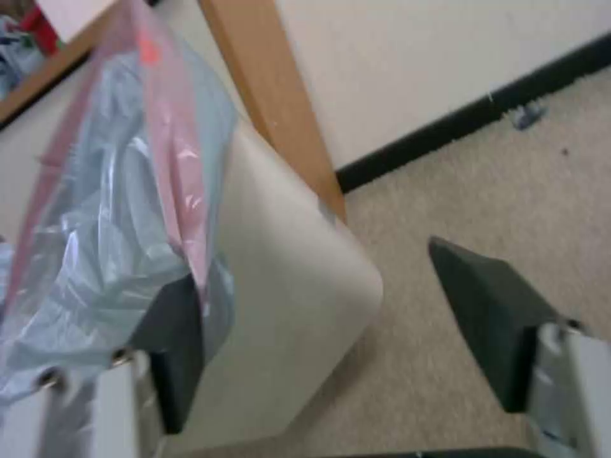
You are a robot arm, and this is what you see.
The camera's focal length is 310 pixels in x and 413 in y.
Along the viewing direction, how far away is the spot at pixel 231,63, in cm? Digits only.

28.1

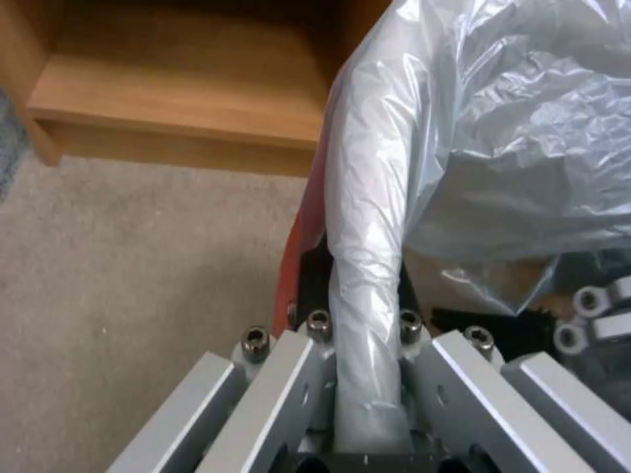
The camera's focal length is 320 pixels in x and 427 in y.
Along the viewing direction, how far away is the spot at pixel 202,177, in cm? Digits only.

44.4

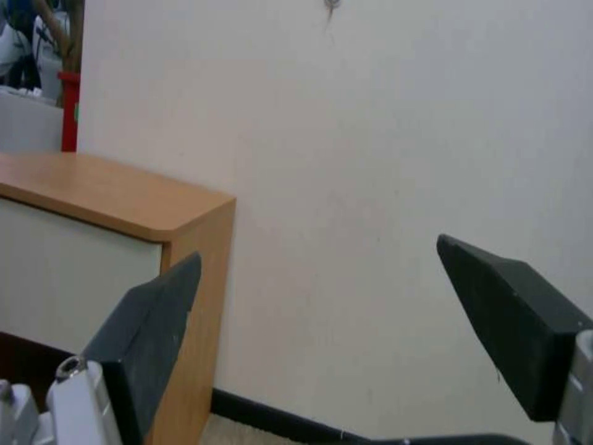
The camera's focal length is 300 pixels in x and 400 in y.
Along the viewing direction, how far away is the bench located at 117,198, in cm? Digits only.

43.0

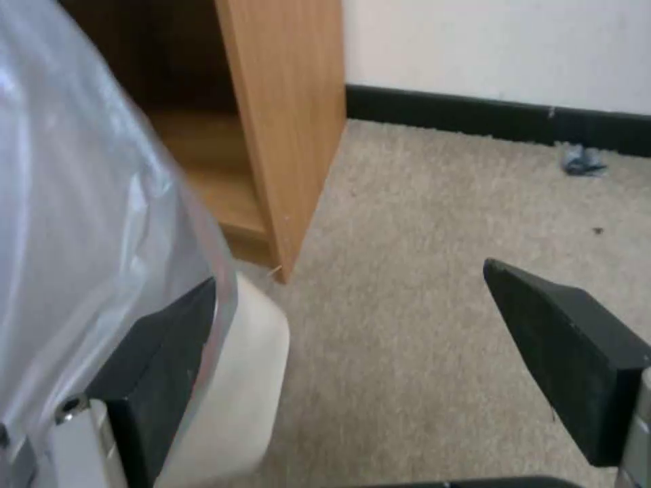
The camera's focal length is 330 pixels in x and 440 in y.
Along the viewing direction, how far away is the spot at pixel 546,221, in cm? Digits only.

46.7

